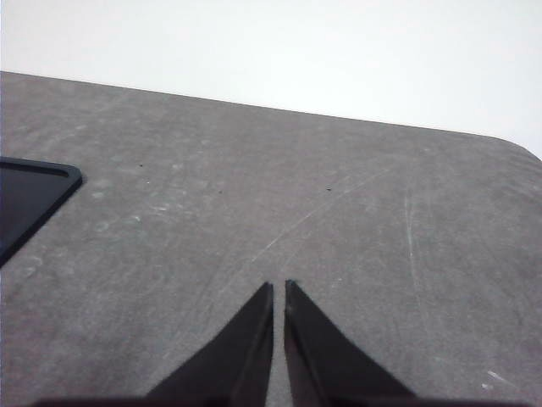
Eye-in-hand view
[request] Which one is deeper in the image, the tray at x=30, y=198 or the point at x=210, y=26?
[reply] point at x=210, y=26
[request] Distance from the tray at x=30, y=198 to the point at x=262, y=255? Report lengths in millimeters. A rough figure will do. Leave out the unit.
[reply] 225
[request] What's the range from the camera to the point at x=32, y=267? Report lengths in millimeters. A rough figure will do. Leave out the unit.
[reply] 293
